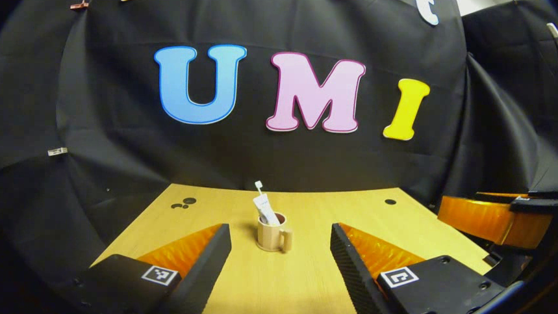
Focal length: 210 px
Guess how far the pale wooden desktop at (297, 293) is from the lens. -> approx. 381 millimeters
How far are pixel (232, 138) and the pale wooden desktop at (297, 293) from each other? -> approx. 603 millimeters
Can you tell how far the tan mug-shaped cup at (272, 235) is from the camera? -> approx. 519 millimeters
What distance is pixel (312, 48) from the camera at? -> approx. 635 millimeters
